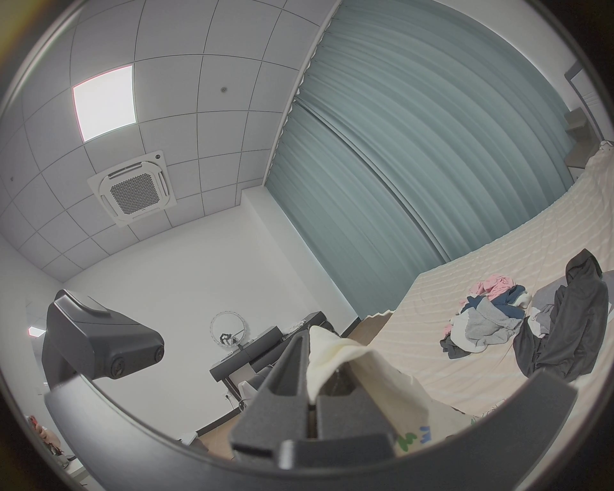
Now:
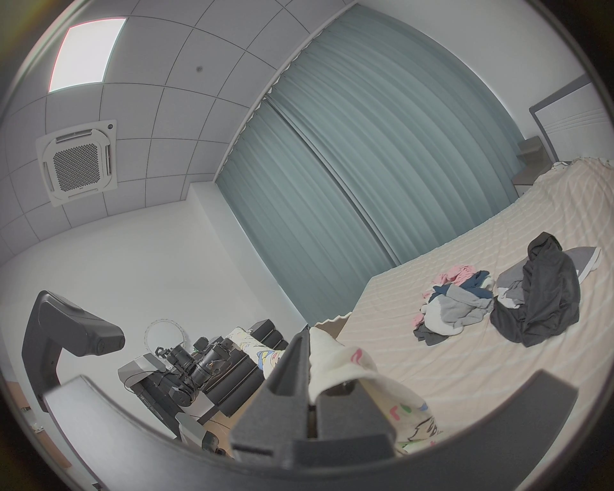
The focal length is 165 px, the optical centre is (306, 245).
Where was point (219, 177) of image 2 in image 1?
[268, 181]
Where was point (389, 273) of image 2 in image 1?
[436, 271]
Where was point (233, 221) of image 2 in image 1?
[285, 221]
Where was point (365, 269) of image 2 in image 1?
[415, 265]
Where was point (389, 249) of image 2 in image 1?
[438, 245]
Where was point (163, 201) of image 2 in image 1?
[220, 209]
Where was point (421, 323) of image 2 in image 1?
[448, 334]
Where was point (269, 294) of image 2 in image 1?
[322, 287]
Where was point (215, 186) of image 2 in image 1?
[265, 190]
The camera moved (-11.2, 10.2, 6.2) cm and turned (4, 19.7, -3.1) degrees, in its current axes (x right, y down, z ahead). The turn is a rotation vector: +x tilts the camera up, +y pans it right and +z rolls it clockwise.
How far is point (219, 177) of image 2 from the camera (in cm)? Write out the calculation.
In image 1: (268, 181)
Lens distortion: too large to triangulate
Depth by eye ≈ 251.1 cm
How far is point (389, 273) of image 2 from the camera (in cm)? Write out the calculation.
In image 1: (436, 271)
Lens distortion: too large to triangulate
Depth by eye ≈ 135.5 cm
